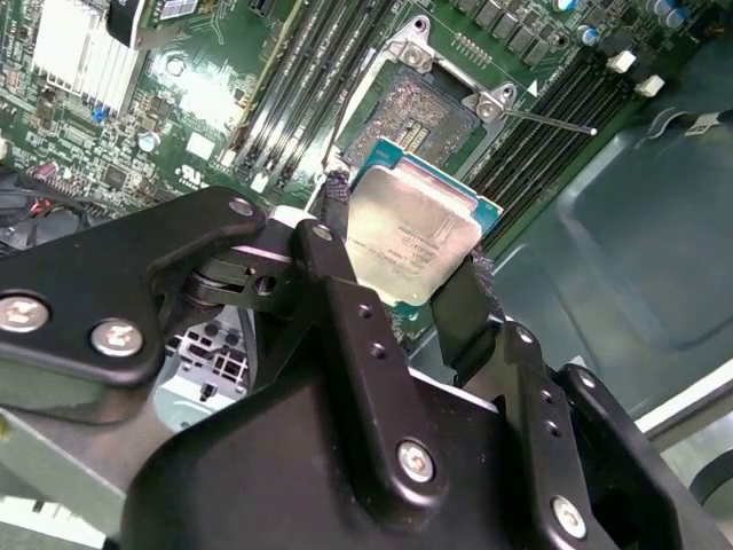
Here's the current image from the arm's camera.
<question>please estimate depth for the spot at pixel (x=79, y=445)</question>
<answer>Approx. 0.057 meters.</answer>
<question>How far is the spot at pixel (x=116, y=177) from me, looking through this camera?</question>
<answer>Approx. 0.265 meters.</answer>
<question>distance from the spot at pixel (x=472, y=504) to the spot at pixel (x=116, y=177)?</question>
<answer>Approx. 0.270 meters.</answer>
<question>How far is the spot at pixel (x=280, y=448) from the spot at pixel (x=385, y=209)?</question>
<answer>Approx. 0.091 meters.</answer>
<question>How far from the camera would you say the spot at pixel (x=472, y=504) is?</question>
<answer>Approx. 0.069 meters.</answer>
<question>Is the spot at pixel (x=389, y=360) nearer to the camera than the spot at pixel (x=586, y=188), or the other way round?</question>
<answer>The spot at pixel (x=389, y=360).</answer>
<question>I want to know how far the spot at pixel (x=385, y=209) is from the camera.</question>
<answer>Approx. 0.139 meters.</answer>
